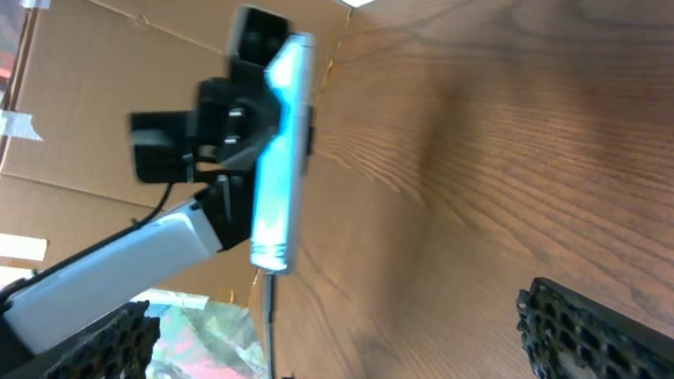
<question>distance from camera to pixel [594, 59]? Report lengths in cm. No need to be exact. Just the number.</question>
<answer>34</answer>
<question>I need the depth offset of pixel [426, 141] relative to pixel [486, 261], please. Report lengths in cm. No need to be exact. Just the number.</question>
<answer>14</answer>
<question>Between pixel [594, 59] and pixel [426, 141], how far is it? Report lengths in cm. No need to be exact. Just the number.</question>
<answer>22</answer>
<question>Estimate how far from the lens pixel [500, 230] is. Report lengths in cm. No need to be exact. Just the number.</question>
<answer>38</answer>
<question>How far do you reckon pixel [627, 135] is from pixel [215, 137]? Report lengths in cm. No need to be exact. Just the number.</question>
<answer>33</answer>
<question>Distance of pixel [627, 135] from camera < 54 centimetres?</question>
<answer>Yes.</answer>
